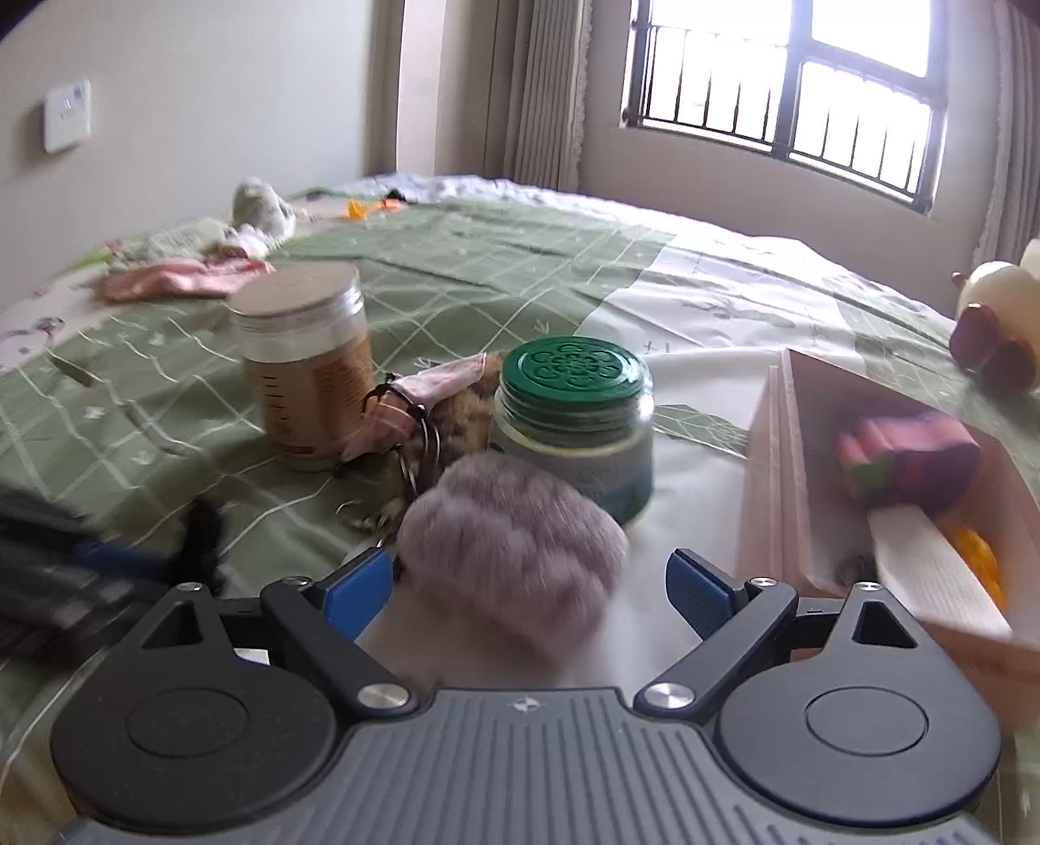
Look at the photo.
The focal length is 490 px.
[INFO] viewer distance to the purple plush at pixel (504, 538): 0.16 m.
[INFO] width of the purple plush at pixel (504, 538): 0.08 m.
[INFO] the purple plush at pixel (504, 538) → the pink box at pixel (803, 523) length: 0.11 m.
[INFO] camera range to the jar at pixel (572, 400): 0.19 m.
